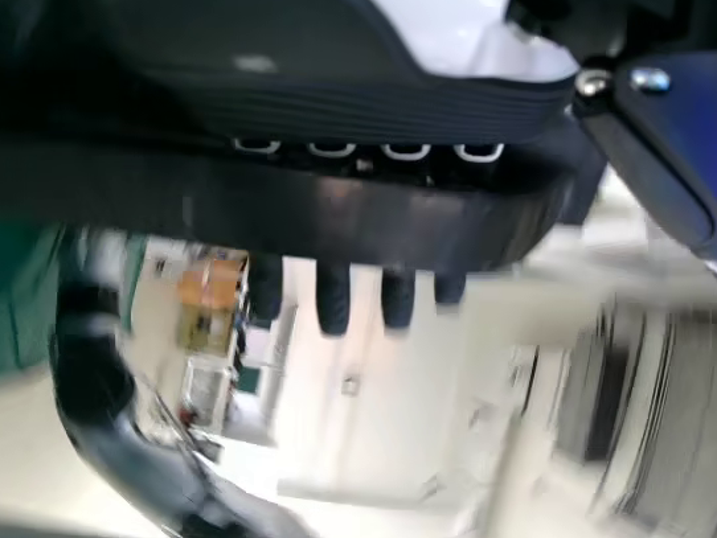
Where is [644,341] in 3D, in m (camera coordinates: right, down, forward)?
(1.755, 0.464, 2.836)

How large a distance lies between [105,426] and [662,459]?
2919mm

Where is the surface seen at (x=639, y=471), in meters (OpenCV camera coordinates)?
(1.587, 1.177, 2.518)

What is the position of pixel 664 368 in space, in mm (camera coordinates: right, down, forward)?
(1773, 596, 2624)

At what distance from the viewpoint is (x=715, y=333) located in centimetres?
235.2

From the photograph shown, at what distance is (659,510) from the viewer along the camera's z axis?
2283mm

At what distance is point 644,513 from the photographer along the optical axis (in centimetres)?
236.7

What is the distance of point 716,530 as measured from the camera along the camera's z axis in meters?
1.911

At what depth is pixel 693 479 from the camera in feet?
7.052

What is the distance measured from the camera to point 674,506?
2199mm

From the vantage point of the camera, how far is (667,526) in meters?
2.195

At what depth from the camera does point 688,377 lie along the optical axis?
2.434 metres

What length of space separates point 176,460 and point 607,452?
310.9 cm

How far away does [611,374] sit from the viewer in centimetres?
288.8
